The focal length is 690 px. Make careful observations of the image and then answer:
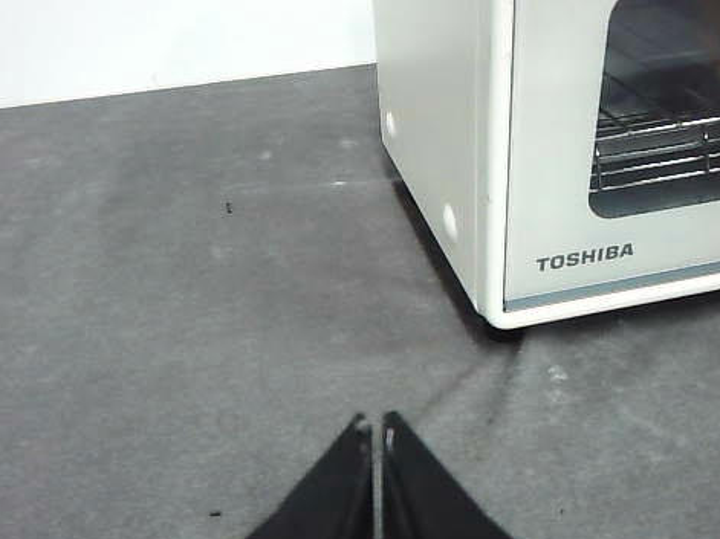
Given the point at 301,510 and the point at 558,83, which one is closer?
the point at 301,510

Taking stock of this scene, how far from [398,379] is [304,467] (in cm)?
6.0

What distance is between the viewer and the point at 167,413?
11.79 inches

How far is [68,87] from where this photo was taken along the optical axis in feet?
2.163

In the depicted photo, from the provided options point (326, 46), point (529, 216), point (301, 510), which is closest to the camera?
point (301, 510)

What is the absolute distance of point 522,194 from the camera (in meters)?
0.258

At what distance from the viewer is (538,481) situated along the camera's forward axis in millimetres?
253

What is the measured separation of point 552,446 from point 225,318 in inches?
6.79

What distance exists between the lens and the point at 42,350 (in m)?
0.343

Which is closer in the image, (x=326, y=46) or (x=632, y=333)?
(x=632, y=333)

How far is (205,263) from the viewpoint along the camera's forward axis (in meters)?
0.400

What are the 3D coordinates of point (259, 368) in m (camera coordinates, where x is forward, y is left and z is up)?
(0.319, 0.046, -0.046)

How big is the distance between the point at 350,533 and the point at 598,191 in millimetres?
218

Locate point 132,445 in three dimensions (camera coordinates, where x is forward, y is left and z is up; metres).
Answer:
(0.285, 0.092, -0.071)

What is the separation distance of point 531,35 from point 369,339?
6.33 inches

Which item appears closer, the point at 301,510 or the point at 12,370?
the point at 301,510

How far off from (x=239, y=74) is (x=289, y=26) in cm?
6.7

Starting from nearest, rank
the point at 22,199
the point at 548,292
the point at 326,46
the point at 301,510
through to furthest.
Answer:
the point at 301,510, the point at 548,292, the point at 22,199, the point at 326,46

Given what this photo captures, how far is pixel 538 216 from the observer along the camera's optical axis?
0.869 ft

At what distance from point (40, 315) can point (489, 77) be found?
0.267 meters

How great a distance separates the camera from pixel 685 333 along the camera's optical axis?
12.34 inches

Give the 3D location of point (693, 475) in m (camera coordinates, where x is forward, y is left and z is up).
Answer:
(0.249, -0.120, -0.075)

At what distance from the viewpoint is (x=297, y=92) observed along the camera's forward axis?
63.2 cm
